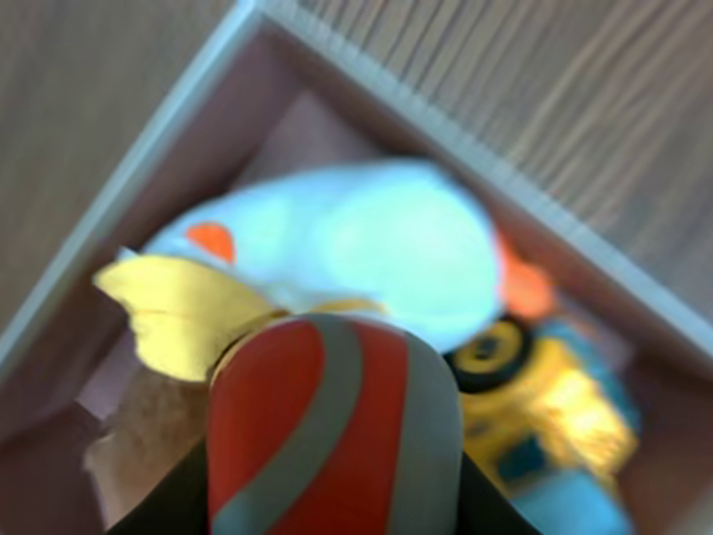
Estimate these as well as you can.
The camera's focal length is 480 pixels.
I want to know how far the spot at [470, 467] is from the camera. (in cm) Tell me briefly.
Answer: About 7.4 cm from the camera.
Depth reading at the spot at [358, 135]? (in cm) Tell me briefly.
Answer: Roughly 23.1 cm.
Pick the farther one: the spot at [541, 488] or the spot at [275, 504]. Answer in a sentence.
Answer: The spot at [541, 488], it's more distant.
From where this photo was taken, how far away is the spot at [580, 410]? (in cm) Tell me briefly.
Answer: Close to 16.4 cm.
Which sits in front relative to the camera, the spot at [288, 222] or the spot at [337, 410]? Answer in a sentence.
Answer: The closer one is the spot at [337, 410].
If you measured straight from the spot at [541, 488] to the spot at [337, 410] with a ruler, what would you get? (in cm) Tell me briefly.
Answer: Looks like 10.9 cm.
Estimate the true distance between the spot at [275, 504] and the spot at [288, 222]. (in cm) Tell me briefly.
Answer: Best guess: 11.5 cm.
